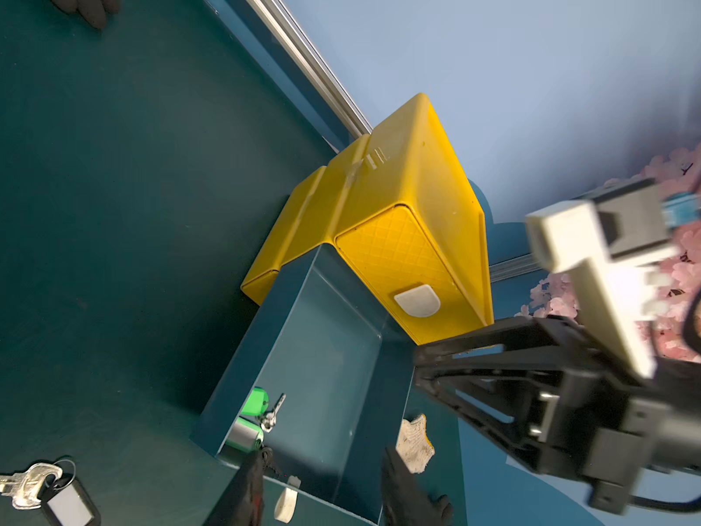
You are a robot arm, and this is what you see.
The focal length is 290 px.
Estimate the camera's range to the black-and-white tag near (x=70, y=506).
(a) 11.6 inches
(b) 4.2 inches
(c) 7.0 inches
c
Estimate the camera's range to the yellow cabinet near (x=404, y=204).
(a) 8.6 inches
(b) 5.5 inches
a
Estimate the camera's range to pixel (x=289, y=191).
(a) 6.2 inches
(b) 10.5 inches
(c) 17.7 inches
c
Estimate the camera's range to pixel (x=605, y=229).
(a) 5.7 inches
(b) 3.8 inches
a
Estimate the camera's range to pixel (x=8, y=214).
(a) 7.8 inches
(b) 12.7 inches
(c) 4.8 inches
a
Estimate the camera's range to pixel (x=596, y=317).
(a) 6.7 inches
(b) 10.4 inches
a
